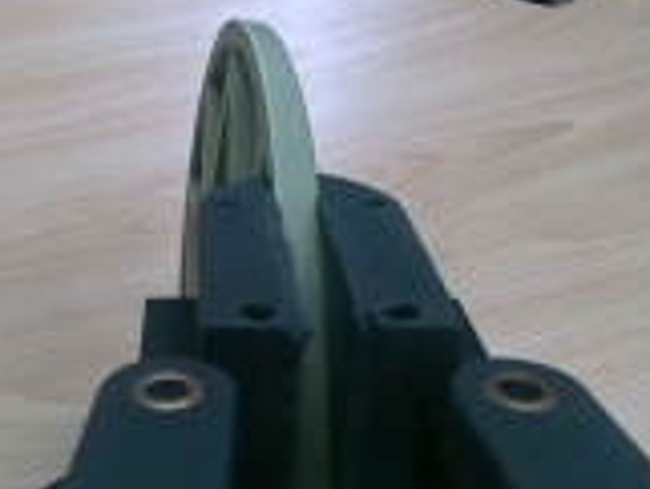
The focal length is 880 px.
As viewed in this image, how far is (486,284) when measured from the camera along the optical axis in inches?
12.69

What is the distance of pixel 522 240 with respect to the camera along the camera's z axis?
13.44 inches

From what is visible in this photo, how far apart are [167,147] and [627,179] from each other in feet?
0.62

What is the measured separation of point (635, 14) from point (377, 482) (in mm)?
445

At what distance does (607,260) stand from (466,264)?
5.7 cm

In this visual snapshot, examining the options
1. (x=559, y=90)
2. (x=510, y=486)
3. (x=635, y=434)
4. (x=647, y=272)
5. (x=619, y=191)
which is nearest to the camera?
(x=510, y=486)

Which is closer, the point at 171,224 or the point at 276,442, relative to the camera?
the point at 276,442

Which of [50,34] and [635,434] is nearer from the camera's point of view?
[635,434]

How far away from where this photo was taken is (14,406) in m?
0.25

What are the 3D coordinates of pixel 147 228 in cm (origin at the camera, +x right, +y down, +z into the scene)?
(-6.3, -0.6, 30.4)

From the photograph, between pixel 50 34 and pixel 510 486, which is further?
pixel 50 34

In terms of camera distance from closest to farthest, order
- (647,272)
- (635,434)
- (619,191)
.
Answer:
1. (635,434)
2. (647,272)
3. (619,191)

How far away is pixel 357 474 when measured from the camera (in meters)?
0.08

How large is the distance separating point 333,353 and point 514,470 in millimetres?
28

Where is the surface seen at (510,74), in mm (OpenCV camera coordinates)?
(83, -78, 414)

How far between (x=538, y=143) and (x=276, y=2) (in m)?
0.14

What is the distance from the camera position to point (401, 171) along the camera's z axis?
0.35 meters

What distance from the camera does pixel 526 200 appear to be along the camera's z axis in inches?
14.06

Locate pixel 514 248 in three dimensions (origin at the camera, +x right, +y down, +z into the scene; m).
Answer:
(0.069, 0.001, 0.338)

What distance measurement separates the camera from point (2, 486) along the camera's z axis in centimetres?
23.1

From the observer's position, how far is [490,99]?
39.8 cm

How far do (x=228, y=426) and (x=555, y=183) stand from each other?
1.047ft

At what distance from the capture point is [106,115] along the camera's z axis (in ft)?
1.11
